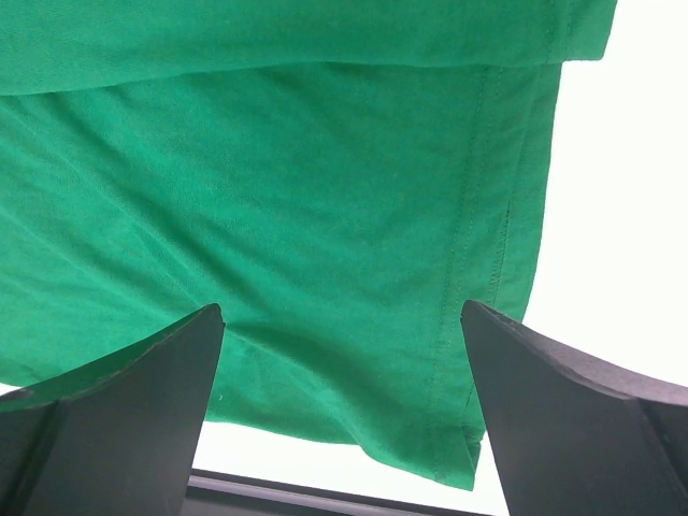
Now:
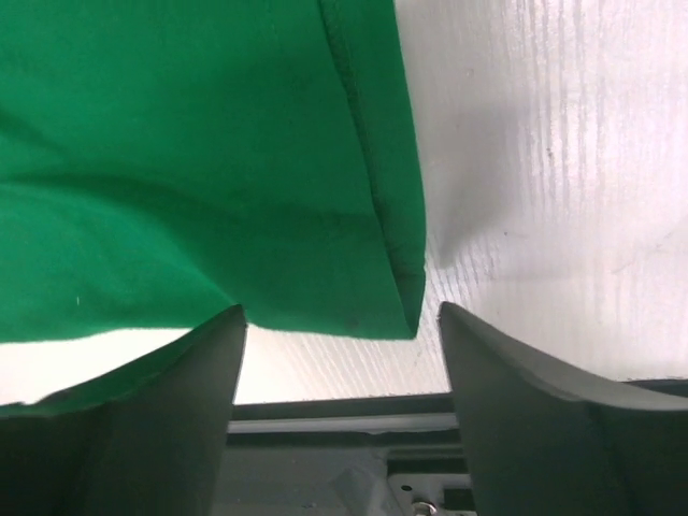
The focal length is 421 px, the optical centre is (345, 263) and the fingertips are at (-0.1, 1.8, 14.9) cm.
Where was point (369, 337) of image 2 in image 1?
[445, 484]
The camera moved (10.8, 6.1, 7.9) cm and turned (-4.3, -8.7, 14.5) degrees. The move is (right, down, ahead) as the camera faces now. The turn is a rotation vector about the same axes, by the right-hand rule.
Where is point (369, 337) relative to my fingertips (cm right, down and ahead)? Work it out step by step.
Same point in image 1: (445, 484)
Lens distortion: small
With the camera's turn undone = (445, 484) rotated by (4.3, 8.7, -14.5) degrees = (561, 416)
Parallax in x = 561 - 369 = 192 px
Pixels from centre = 561 - 345 = 216 px
Depth = (focal length × move right - pixels from centre × move ahead) / parallax = (421 × 10.8 - 216 × 7.9) / 192 = (4546.8 - 1706.4) / 192 = 2840.4 / 192 = 14.8 cm
Right of the camera = (x - centre x) × depth / focal length = (369 - 345) × 14.8 / 421 = 0.8 cm
Down from the camera = (y - centre y) × depth / focal length = (337 - 263) × 14.8 / 421 = 2.6 cm
Offset = (right, down, depth) - fingertips = (0.8, 2.6, 14.8) - (-0.1, 1.8, 14.9) = (0.9, 0.8, -0.1) cm
Between the fingers? yes
